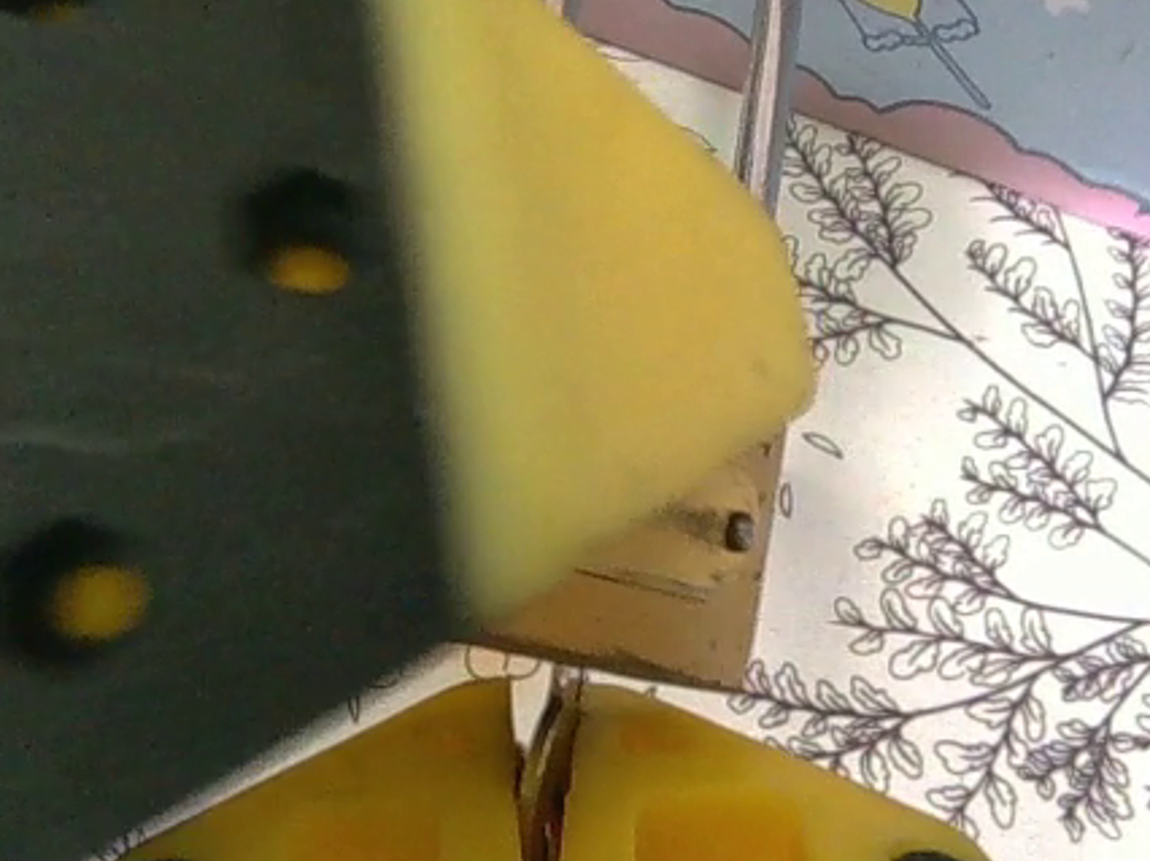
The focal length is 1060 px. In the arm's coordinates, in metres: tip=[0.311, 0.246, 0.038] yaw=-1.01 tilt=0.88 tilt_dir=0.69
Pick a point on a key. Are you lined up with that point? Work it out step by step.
Key: pixel (541, 754)
Going straight down, the gripper lands at: (542, 740)
Error right in the picture ≈ 0.002 m
Error up in the picture ≈ -0.002 m
Picture right, in the arm's axes = (cos(yaw), sin(yaw)) = (cos(-1.01), sin(-1.01)) = (0.532, -0.847)
Picture up, in the arm's axes = (-sin(yaw), cos(yaw)) = (0.847, 0.532)
Move = error right × picture right + error up × picture up = 0.002 × (0.532, -0.847) + (-0.002) × (0.847, 0.532) = (-0.001, -0.003) m
Goal = tip + move = (0.311, 0.246) + (-0.001, -0.003) = (0.310, 0.243) m
Length of the move = √((-0.001)² + (-0.003)²) = 0.003 m
Lined up (within 0.02 m)? 0.003 < 0.02, so yes
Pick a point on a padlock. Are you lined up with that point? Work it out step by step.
Padlock: pixel (670, 557)
Going straight down, the gripper lands at: (542, 740)
Error right in the picture ≈ 0.013 m
Error up in the picture ≈ 0.010 m
Picture right, in the arm's axes = (cos(yaw), sin(yaw)) = (cos(-1.01), sin(-1.01)) = (0.532, -0.847)
Picture up, in the arm's axes = (-sin(yaw), cos(yaw)) = (0.847, 0.532)
Move = error right × picture right + error up × picture up = 0.013 × (0.532, -0.847) + 0.010 × (0.847, 0.532) = (0.015, -0.006) m
Goal = tip + move = (0.311, 0.246) + (0.015, -0.006) = (0.326, 0.240) m
Length of the move = √(0.015² + (-0.006)²) = 0.016 m
Lined up (within 0.02 m)? 0.016 < 0.02, so yes
